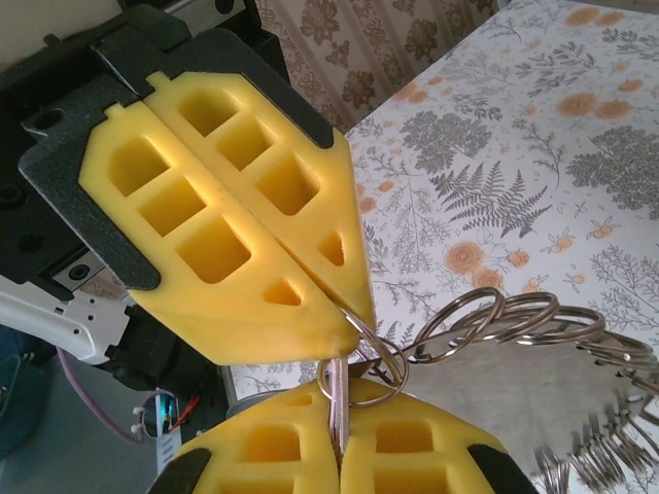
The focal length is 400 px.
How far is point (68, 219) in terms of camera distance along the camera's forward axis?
7.3 centimetres

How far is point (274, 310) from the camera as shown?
0.070 metres

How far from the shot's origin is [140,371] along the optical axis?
437 millimetres

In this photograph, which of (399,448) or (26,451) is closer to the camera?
(399,448)

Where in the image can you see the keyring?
(400, 362)

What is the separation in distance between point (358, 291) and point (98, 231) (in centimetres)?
4.9

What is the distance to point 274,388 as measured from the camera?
47.9 centimetres

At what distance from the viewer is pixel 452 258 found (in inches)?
17.79

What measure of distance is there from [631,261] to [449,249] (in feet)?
0.559

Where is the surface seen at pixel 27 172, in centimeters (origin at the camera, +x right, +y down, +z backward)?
(-5.9, -1.4, -7.6)

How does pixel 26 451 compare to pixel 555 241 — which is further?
pixel 26 451

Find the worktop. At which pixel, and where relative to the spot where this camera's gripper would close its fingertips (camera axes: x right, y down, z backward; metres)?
(494, 154), offset (0.203, -0.151, -0.411)

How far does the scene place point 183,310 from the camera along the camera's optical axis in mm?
69

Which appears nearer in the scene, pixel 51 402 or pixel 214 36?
pixel 214 36

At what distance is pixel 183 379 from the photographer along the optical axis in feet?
1.623

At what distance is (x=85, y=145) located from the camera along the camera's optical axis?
79 mm

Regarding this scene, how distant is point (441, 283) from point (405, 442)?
1.263ft

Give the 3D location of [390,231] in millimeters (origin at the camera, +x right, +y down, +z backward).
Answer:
(75, -20, -522)

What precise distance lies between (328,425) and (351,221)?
0.037 meters
